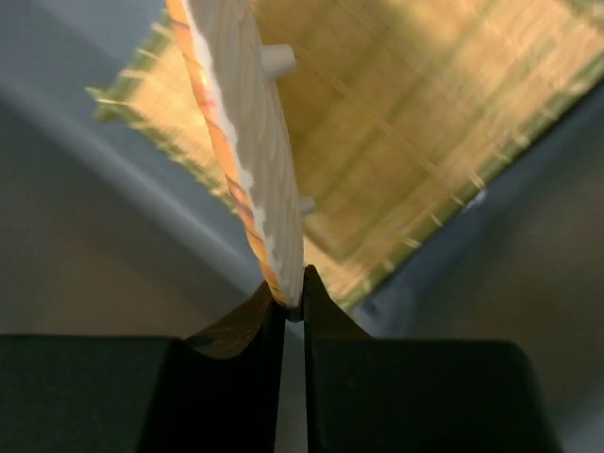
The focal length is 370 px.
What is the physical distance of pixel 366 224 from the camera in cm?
22.4

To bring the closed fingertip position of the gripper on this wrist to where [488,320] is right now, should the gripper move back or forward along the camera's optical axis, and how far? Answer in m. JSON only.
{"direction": "forward", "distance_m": 0.029}

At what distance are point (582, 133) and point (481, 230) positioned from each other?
6.7cm

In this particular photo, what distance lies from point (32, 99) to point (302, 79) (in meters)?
0.214

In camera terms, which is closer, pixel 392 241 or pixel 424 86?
pixel 424 86

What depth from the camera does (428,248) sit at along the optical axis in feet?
0.731

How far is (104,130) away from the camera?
26.6cm

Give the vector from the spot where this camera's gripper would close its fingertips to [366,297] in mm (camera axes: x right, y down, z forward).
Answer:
(42, 28, 89)

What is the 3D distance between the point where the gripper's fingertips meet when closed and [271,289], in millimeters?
42

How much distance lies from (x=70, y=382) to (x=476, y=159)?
204 millimetres

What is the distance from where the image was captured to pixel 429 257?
8.81 inches

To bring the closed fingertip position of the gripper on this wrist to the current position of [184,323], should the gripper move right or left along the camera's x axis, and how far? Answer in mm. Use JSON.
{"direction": "left", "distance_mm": 69}

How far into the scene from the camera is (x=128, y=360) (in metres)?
0.033

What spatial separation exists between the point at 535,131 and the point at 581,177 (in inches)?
1.21

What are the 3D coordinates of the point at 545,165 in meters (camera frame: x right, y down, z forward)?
(0.123, -0.030, 0.191)

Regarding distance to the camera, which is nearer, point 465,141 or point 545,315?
point 545,315

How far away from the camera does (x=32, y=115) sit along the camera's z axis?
275 millimetres

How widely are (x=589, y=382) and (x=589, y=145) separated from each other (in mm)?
116

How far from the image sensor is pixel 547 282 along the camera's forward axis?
161 mm

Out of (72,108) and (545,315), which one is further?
(72,108)

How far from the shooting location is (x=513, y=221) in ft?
0.648

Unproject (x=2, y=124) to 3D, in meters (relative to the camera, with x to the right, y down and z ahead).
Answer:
(-0.216, -0.070, 0.257)

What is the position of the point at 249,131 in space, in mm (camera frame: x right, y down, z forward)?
(-13, -19, 76)

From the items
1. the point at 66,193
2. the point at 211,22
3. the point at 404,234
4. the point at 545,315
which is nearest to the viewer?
the point at 211,22

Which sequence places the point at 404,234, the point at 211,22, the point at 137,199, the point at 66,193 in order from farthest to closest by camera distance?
the point at 137,199 > the point at 66,193 > the point at 404,234 > the point at 211,22

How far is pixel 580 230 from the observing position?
16.2cm

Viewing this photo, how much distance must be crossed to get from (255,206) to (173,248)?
0.632 feet
